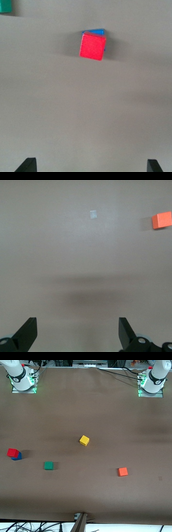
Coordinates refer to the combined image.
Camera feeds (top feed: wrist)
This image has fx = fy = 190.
Query: Hey, how wide's the red block at <92, 45>? (Unit: meters)
Result: roughly 0.05 m
Query: How far off is the red block at <92, 45> from whoever took this picture? (Unit: meters)
Result: roughly 0.39 m
